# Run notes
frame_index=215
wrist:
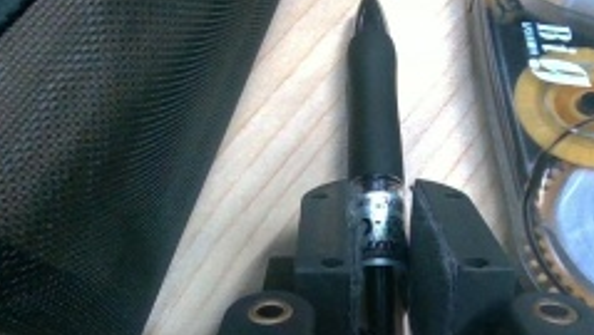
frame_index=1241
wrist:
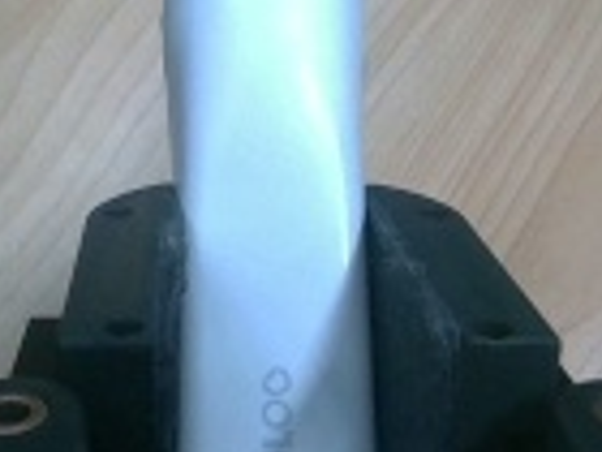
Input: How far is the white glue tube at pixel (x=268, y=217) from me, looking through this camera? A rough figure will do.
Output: 4 in
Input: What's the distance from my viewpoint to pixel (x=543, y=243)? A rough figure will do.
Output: 8 in
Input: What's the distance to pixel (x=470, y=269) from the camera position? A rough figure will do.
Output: 4 in
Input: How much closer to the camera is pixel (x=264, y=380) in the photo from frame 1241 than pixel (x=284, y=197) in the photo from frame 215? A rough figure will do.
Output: 1 in
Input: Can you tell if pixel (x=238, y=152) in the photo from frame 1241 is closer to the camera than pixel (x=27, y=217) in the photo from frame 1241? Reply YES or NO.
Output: YES
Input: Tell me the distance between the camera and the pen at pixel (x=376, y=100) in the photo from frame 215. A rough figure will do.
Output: 4 in
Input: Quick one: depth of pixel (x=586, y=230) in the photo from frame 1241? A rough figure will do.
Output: 8 in
